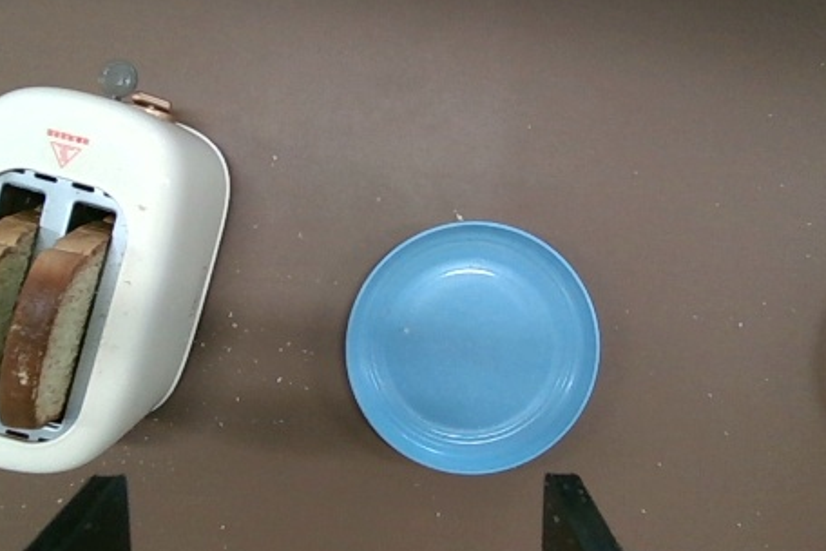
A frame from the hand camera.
Input: Sideways and up-down adjustment to point the claw at the white toaster at 73,156? I need it in cm. Leave out the unit. Count left and up as positive.
Output: 16.4, 7.9
Input: What lateral correction lines the TCP up with the blue plate at 471,343? I need it in cm. Leave out the unit. Count left as positive.
Output: -8.0
Input: How far does the hand have to reach forward to get level with the white toaster at 73,156? I need it in cm. Leave out the unit.
Output: 23.6
Input: How much more must the gripper move forward for its fingers to be level with the blue plate at 471,343? I need it in cm. Leave out the unit.
Output: 39.3
